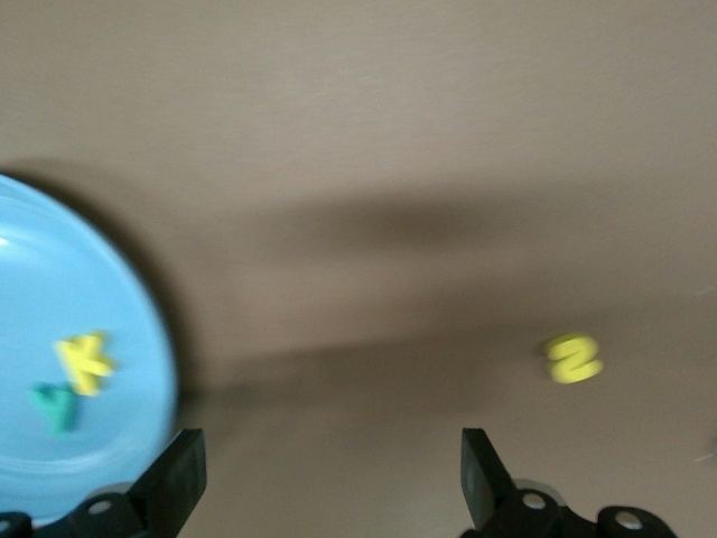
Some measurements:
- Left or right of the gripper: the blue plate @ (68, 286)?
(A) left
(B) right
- A
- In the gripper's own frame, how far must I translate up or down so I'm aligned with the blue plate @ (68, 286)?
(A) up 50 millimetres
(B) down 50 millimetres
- A
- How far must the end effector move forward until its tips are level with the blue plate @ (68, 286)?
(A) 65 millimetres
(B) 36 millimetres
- A
